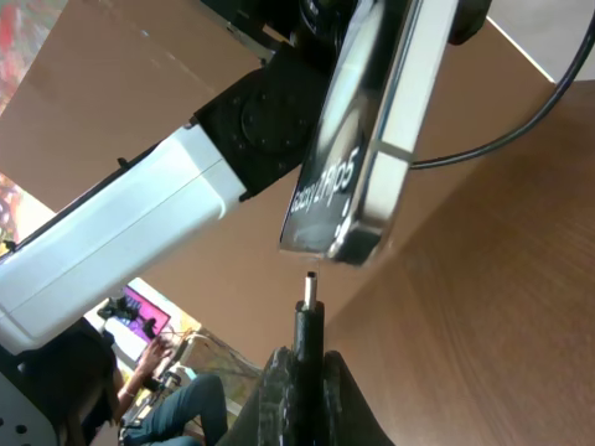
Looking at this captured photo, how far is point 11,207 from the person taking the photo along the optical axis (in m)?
2.29

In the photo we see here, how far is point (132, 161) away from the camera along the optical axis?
9.49 inches

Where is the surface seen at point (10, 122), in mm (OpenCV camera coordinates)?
(-546, -193, 784)

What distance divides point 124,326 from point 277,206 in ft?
5.81

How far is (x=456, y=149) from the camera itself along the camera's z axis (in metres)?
0.74

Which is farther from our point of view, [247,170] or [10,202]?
[10,202]

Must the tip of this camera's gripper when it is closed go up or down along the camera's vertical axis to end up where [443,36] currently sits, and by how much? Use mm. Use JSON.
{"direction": "up", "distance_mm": 61}

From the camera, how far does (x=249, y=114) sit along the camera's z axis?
0.22m

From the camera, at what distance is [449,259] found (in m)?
0.61

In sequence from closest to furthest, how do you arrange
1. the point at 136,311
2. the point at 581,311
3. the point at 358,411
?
1. the point at 358,411
2. the point at 581,311
3. the point at 136,311

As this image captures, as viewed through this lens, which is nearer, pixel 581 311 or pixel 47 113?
pixel 581 311

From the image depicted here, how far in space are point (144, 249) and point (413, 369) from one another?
15.52 inches

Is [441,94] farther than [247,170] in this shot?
Yes

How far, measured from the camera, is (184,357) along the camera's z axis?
2104 millimetres

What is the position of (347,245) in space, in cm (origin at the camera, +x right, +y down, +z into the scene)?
(0.8, 0.3, 6.0)

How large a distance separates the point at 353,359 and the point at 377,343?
5.6 centimetres

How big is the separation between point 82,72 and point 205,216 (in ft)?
2.19

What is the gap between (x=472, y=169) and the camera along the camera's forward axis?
0.74 meters

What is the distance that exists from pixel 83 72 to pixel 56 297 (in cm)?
64.3

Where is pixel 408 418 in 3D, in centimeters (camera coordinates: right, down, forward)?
(12.8, 22.5, 45.6)

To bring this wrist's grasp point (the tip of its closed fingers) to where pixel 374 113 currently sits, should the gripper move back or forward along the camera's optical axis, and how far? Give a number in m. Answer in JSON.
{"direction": "back", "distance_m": 0.035}

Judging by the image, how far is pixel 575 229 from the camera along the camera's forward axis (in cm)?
42.6

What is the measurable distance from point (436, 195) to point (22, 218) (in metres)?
2.36

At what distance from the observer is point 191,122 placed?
231 mm

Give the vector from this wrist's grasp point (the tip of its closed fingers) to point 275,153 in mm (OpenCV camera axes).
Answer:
(-16, -75, 136)

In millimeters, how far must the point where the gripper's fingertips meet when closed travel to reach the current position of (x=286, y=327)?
782

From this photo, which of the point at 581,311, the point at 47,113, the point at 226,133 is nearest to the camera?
the point at 226,133
